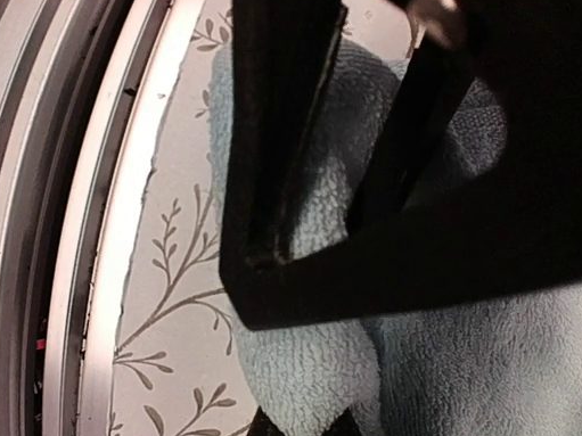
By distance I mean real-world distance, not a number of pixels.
**Question:** I'm wondering how far point (76, 391) is from point (180, 261). Tell me briefly.
**Answer:** Estimated: 7.9 cm.

**Question:** For point (57, 306) and point (498, 314), how much farther from the camera is the first? Answer in a sentence.
**Answer:** Point (57, 306) sits 2.8 cm further back.

**Question:** distance from camera to point (38, 347)? Tell me briefly.
**Answer:** About 12.4 cm.

**Question:** At what distance from the camera does point (267, 146) appear? Answer in a sentence.
**Answer:** It's about 6.1 cm away.

**Question:** What distance separates point (204, 253) from the camera? Tell me briefly.
**Answer:** Close to 11.0 cm.

**Question:** What's the z-distance of point (180, 261) from the camera? Tell me briefly.
**Answer:** 11.0 cm, roughly.

**Question:** what is distance of point (76, 391) to the camera
Answer in a sentence.
**Answer:** It's about 12.8 cm away.

**Question:** Quick check: how far is point (204, 253) from point (498, 314)? Tell me briefly.
**Answer:** About 8.7 cm apart.

